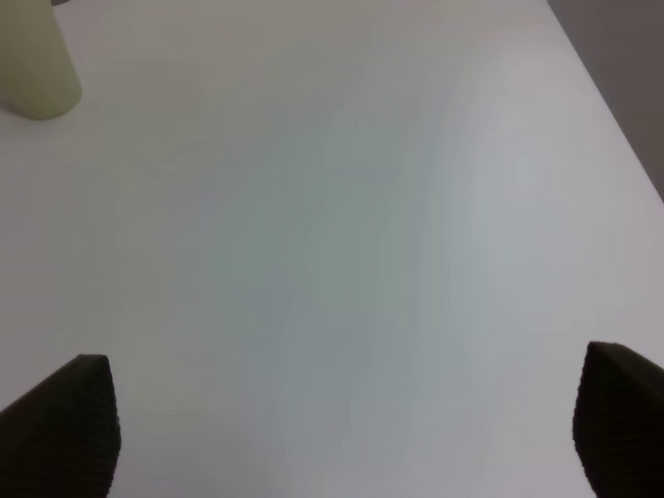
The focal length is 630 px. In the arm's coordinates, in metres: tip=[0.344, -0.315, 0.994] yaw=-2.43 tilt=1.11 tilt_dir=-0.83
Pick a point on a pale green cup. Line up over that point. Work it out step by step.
Pale green cup: at (37, 62)
Going straight down, the gripper lands: below the picture
Gap right in the picture ≈ -0.218 m
Gap up in the picture ≈ 0.360 m
Picture right, in the arm's axes = (cos(yaw), sin(yaw)) = (cos(-2.43), sin(-2.43)) = (-0.757, -0.653)
Picture up, in the arm's axes = (-sin(yaw), cos(yaw)) = (0.653, -0.757)
Move = gap right × picture right + gap up × picture up = -0.218 × (-0.757, -0.653) + 0.360 × (0.653, -0.757) = (0.400, -0.130) m
New position = tip + move = (0.344, -0.315) + (0.400, -0.130) = (0.744, -0.445) m
Distance to move = √(0.400² + (-0.130)²) = 0.421 m
Lined up before the move (within 0.02 m)? 0.421 ≥ 0.02, so no
